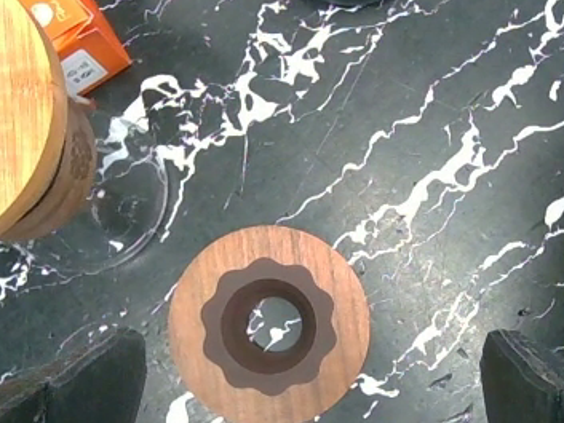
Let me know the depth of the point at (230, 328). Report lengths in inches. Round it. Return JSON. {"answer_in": 12}
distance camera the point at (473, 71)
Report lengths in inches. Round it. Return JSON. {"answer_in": 13}
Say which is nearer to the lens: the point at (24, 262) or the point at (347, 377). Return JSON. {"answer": "point at (347, 377)"}
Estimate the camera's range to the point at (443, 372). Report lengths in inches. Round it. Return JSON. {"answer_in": 13}
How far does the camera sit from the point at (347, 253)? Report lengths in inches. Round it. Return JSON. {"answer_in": 13}
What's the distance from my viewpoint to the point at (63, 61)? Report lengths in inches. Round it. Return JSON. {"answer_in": 13}
